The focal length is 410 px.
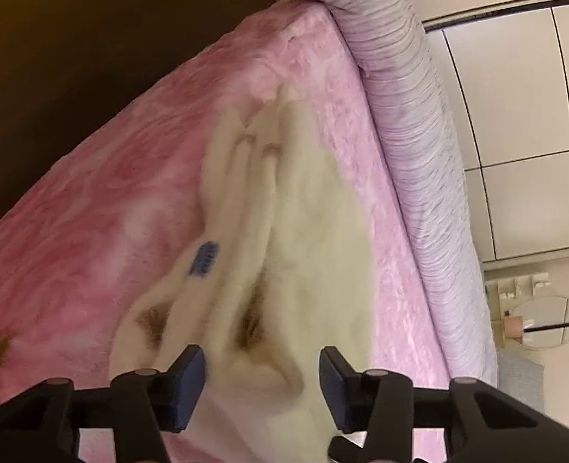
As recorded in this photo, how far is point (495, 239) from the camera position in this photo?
2.626 metres

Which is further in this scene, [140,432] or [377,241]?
[377,241]

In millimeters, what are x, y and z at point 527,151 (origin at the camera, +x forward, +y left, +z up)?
(2103, -1472, 498)

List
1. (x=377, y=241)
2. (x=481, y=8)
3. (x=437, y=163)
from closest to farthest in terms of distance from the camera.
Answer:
(x=377, y=241)
(x=437, y=163)
(x=481, y=8)

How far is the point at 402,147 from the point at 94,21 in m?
0.844

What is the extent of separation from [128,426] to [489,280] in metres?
3.001

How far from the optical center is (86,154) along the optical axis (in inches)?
13.07

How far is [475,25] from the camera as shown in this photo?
1724mm

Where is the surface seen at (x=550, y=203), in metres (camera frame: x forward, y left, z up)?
(2.279, -1.777, 0.210)

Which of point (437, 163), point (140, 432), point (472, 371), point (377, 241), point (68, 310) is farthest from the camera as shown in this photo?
point (472, 371)

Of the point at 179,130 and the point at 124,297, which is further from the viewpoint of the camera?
the point at 179,130

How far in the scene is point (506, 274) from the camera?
259.5 centimetres

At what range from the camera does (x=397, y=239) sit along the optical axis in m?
0.846

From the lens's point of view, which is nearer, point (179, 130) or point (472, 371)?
point (179, 130)

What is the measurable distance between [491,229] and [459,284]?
176.1cm

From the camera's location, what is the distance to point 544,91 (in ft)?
5.982

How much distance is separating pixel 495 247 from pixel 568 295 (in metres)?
0.664

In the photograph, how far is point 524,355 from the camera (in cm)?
209.8

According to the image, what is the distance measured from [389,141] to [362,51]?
20.2cm

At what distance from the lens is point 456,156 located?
43.45 inches

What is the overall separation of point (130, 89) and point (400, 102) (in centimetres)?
69.5

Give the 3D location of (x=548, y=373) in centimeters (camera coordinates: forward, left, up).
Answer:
(193.8, -159.4, -81.6)

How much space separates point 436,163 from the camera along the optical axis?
87.5 cm
